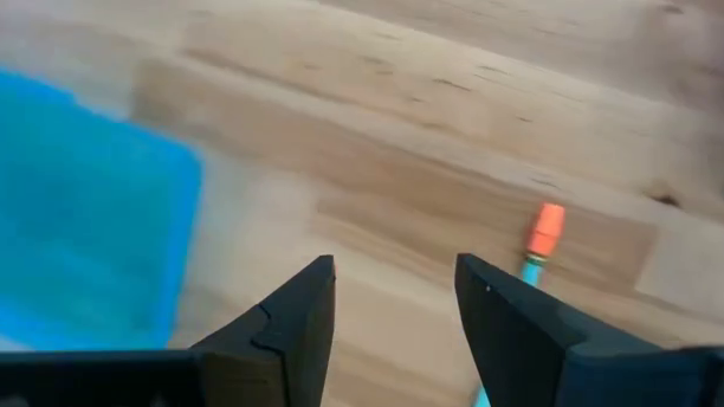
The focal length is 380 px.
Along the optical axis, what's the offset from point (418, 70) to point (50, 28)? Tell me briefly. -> From the camera, point (50, 28) is more distant than point (418, 70) by 3.0 centimetres.
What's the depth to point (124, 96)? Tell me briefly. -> The z-distance from the camera to point (124, 96) is 22.4 centimetres.
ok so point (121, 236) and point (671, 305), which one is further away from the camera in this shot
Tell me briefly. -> Between point (121, 236) and point (671, 305), the one lying at greater depth is point (121, 236).
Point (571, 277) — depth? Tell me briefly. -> The distance between the lens and point (571, 277) is 19.4 centimetres.
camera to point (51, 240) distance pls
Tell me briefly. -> The depth of point (51, 240) is 23.6 centimetres.
